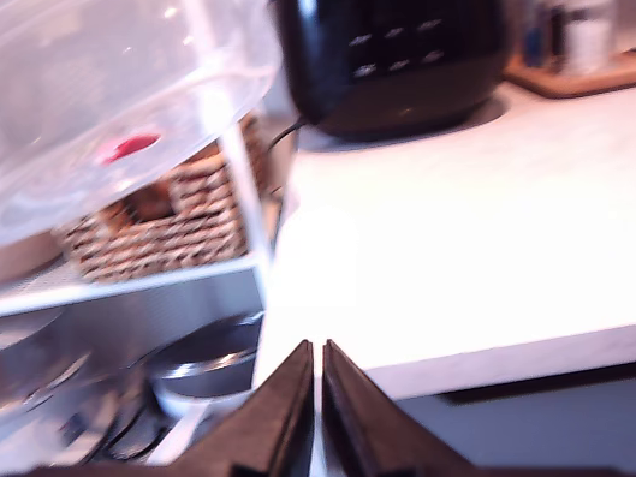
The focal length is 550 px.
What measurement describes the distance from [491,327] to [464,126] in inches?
14.88

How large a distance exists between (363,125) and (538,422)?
388 millimetres

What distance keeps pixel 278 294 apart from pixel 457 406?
0.112m

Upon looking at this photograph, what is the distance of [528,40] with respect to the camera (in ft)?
2.511

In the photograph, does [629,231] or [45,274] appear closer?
[629,231]

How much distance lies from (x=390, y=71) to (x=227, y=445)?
490 mm

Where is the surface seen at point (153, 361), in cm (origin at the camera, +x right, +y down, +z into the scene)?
(-23.7, 17.7, 78.3)

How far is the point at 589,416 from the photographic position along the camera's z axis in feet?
0.803

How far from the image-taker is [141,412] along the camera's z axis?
85.8cm

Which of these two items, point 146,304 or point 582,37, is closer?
point 582,37

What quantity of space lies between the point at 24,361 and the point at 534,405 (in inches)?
28.22

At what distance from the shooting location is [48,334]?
77.7 centimetres

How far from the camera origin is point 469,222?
13.65 inches

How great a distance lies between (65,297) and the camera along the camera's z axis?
64.0 cm

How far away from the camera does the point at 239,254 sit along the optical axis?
616 mm

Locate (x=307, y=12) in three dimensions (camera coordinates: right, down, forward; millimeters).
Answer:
(-11, -218, 529)

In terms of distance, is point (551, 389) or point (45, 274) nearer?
point (551, 389)

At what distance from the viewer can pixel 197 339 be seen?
842mm

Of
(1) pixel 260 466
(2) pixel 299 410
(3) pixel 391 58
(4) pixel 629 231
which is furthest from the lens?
(3) pixel 391 58

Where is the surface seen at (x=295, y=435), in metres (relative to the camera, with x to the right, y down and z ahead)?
(-0.004, 0.034, 0.094)

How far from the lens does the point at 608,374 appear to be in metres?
0.235

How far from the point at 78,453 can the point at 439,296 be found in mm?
727

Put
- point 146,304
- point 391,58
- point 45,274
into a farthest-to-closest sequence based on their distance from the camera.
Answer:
point 146,304, point 45,274, point 391,58
